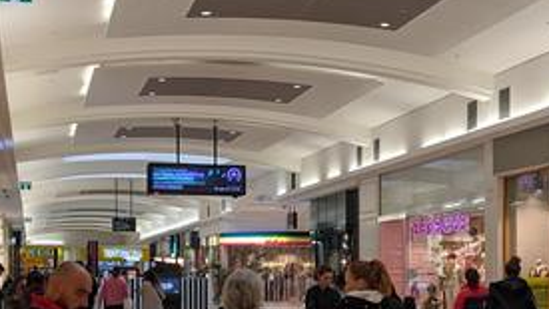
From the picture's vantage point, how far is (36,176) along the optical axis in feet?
123

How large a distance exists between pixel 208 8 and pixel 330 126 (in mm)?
10685

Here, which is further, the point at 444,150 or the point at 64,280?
the point at 444,150

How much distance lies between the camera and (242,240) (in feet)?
104

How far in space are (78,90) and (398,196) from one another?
25.0 ft

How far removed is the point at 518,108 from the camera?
17.7 metres

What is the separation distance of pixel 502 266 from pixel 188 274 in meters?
22.2

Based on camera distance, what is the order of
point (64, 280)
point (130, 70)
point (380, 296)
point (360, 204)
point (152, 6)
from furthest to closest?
1. point (360, 204)
2. point (130, 70)
3. point (152, 6)
4. point (380, 296)
5. point (64, 280)

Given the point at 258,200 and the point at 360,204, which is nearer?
the point at 360,204

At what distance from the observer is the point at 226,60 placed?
55.9 ft

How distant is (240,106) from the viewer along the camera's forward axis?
23621 millimetres

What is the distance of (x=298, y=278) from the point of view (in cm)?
3261

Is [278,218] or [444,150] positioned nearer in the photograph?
[444,150]

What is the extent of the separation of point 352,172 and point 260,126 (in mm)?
2404

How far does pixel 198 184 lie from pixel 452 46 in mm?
9715

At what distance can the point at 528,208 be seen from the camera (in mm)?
18309

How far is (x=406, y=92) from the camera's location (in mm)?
21077

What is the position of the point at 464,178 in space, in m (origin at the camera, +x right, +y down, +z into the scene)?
(3.44, 0.43, 20.69)

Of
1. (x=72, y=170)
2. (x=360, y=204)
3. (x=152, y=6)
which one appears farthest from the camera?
(x=72, y=170)

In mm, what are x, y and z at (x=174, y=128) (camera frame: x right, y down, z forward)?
(-2301, -599, 26434)

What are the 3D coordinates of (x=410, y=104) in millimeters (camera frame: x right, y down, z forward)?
(2652, -975, 22278)

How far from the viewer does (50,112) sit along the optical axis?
75.0 feet

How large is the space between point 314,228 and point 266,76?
1393 centimetres
